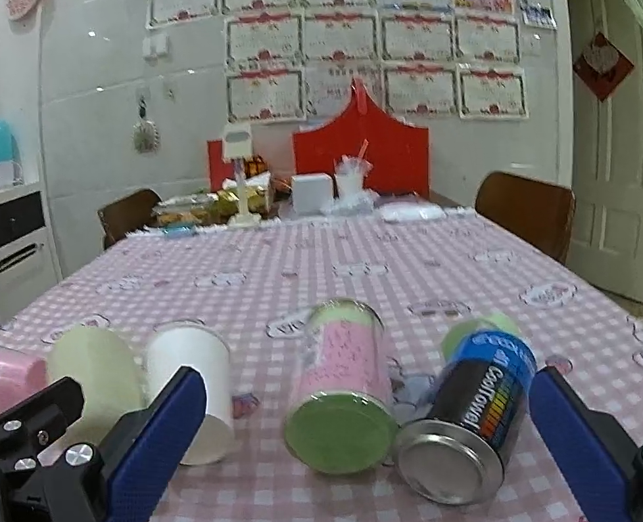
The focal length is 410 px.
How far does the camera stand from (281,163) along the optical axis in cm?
136.7

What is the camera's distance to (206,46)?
4.040 ft

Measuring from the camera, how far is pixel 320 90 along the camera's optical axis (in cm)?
129.1

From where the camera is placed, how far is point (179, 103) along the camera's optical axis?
129.2cm

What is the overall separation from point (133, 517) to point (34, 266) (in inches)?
64.39

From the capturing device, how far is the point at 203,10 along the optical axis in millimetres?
1190

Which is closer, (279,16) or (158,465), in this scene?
(158,465)

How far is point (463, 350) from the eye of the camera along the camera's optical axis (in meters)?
0.250

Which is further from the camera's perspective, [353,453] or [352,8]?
[352,8]

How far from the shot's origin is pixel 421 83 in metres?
1.282

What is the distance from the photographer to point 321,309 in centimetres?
32.9

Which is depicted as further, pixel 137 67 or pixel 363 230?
pixel 137 67

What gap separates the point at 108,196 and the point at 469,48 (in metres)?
1.434

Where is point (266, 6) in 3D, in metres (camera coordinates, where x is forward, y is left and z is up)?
(1.193, 0.211, 0.867)

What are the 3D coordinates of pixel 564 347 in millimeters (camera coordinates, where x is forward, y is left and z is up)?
(333, -230, -84)

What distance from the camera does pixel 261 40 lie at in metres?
1.232

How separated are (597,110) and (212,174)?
2.050 metres

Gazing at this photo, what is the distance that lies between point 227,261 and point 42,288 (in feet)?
3.841

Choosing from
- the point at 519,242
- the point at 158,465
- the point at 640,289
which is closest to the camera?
the point at 158,465

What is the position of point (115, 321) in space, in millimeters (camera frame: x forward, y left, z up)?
(465, 263, -76)

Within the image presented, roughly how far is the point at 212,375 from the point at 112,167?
1.375 m

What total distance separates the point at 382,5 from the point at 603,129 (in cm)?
150.3

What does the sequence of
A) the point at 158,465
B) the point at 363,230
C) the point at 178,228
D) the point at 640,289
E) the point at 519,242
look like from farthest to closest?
the point at 640,289 → the point at 178,228 → the point at 363,230 → the point at 519,242 → the point at 158,465
